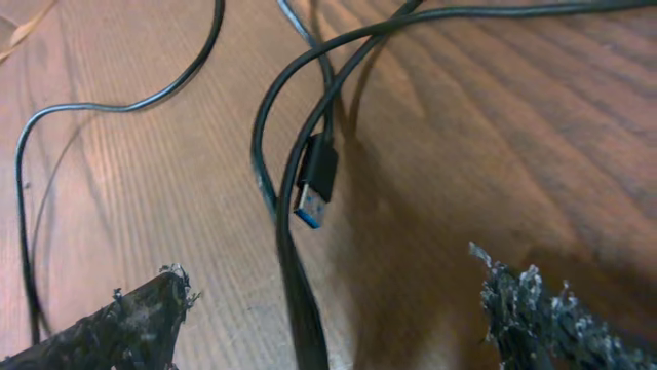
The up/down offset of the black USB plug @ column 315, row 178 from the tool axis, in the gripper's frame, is 2 centimeters up.
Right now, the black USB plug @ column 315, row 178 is 5 centimeters from the gripper tips.
